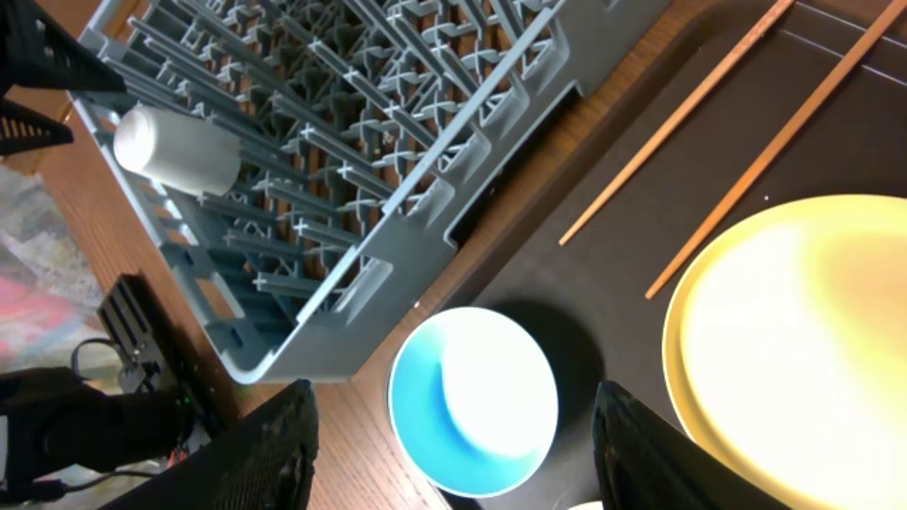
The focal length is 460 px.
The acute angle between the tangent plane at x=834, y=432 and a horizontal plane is 2 degrees.
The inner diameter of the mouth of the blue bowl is 10.8cm.
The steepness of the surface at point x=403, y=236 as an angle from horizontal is 86 degrees.
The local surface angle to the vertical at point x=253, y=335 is 3 degrees.
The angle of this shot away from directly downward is 27 degrees.
